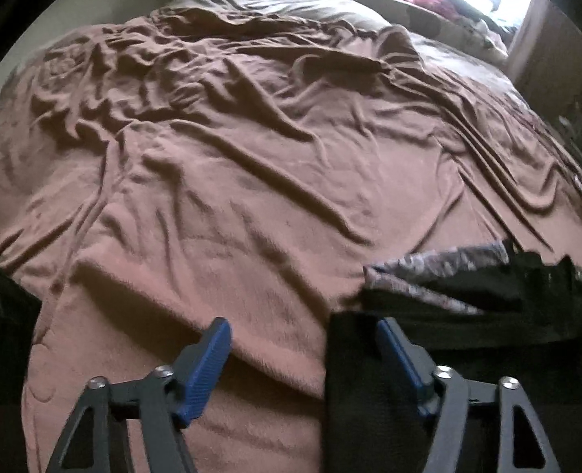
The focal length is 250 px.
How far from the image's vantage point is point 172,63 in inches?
12.24

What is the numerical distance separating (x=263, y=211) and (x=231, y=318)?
0.294ft

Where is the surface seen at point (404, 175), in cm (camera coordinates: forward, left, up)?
(25.0, -12.4, 6.9)

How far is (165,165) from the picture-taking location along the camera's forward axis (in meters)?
0.222

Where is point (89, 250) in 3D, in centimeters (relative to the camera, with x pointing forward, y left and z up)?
(16.2, 17.2, -0.9)

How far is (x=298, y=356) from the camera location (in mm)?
139

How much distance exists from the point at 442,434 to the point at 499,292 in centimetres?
19.9

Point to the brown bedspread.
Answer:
[259,175]

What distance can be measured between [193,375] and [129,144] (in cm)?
28.8

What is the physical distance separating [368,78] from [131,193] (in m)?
0.369

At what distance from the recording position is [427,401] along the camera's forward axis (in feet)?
0.182

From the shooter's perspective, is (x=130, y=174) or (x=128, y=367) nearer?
(x=128, y=367)

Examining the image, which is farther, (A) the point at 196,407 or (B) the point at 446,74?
(B) the point at 446,74

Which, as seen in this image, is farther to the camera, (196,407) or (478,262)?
(478,262)

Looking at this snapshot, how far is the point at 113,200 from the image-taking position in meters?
0.201

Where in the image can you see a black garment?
(483, 321)

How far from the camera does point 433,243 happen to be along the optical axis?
0.203 m

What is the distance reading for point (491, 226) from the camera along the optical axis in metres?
0.222

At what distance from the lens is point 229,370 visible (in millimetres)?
131
